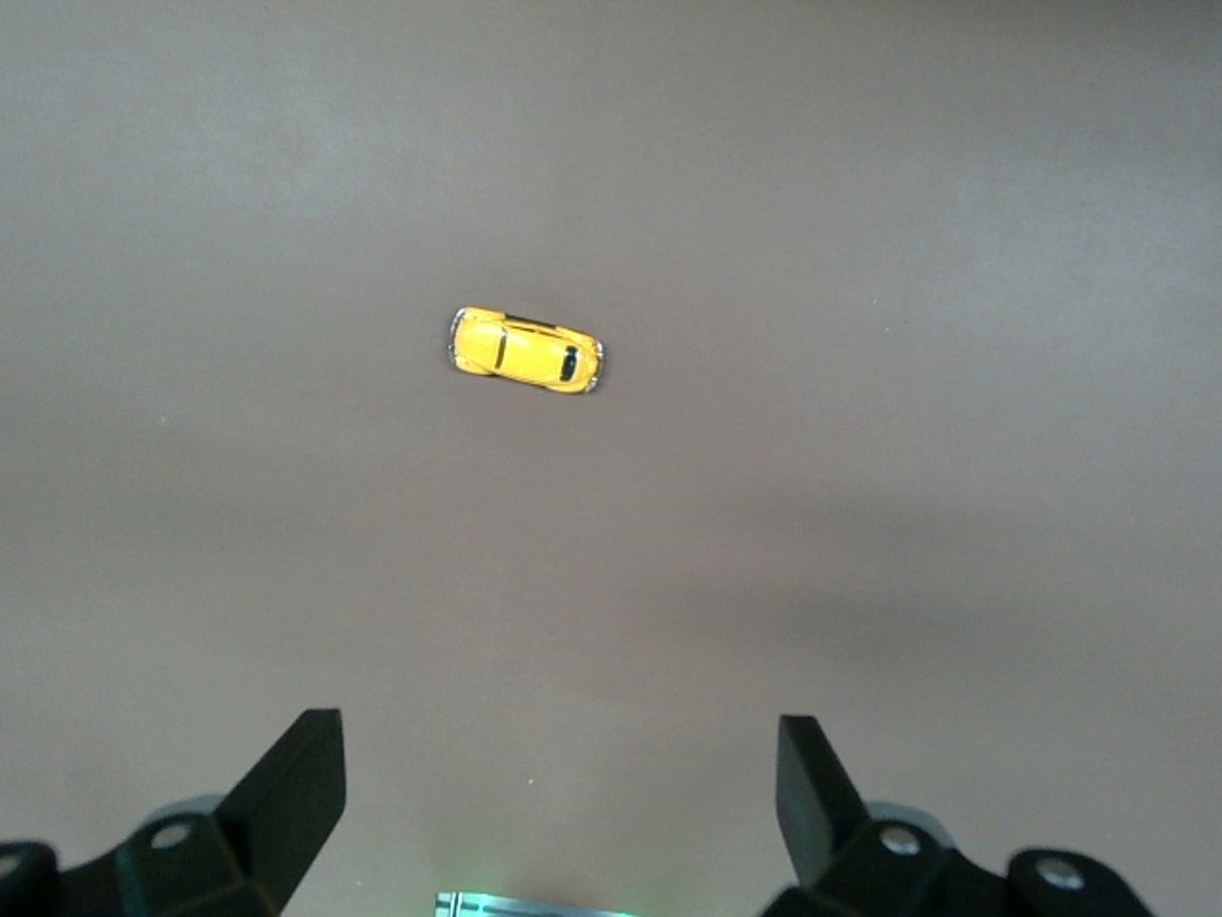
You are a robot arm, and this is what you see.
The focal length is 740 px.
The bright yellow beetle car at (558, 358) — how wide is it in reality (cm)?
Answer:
4.4 cm
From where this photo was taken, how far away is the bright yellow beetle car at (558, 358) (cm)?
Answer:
53.0 cm
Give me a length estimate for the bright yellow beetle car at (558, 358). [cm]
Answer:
11.1 cm
